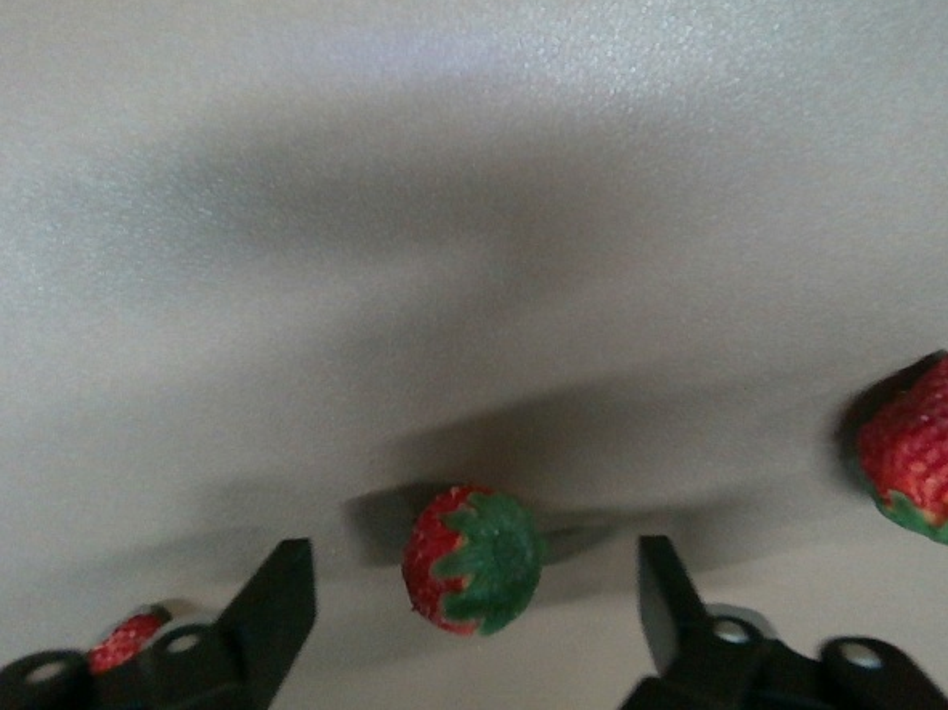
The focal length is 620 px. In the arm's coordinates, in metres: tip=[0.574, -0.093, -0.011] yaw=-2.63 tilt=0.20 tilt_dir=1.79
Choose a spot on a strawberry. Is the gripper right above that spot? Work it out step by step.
Strawberry: at (472, 558)
Where the gripper would land: (476, 553)
Error right in the image ~ 0.002 m
Error up in the image ~ 0.017 m
Image right, in the arm's axes = (cos(yaw), sin(yaw)) = (cos(-2.63), sin(-2.63)) = (-0.872, -0.490)
Image up, in the arm's axes = (-sin(yaw), cos(yaw)) = (0.490, -0.872)
Move = error right * image right + error up * image up = 0.002 * (-0.872, -0.490) + 0.017 * (0.490, -0.872) = (0.007, -0.016) m
New position = tip + move = (0.574, -0.093) + (0.007, -0.016) = (0.581, -0.109) m
Distance to move = sqrt(0.007**2 + (-0.016)**2) = 0.017 m
Lined up (within 0.02 m)? 0.017 < 0.02, so yes
